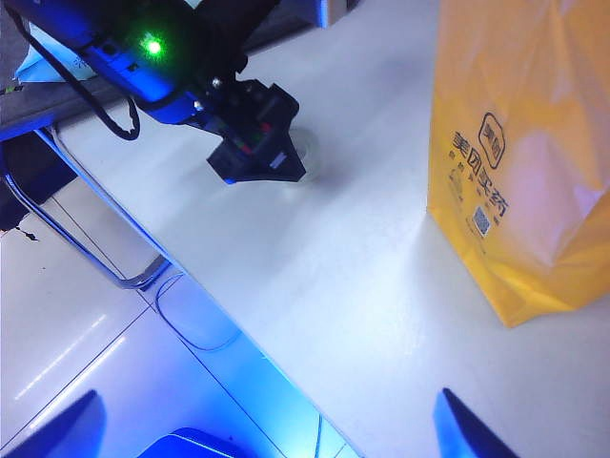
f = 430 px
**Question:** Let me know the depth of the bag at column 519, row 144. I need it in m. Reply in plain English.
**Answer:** The estimated depth of the bag at column 519, row 144 from the camera is 0.160 metres.

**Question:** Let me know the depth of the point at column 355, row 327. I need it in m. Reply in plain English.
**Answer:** The estimated depth of the point at column 355, row 327 from the camera is 0.270 metres.

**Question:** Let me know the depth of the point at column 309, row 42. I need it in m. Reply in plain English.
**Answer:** The estimated depth of the point at column 309, row 42 from the camera is 0.417 metres.

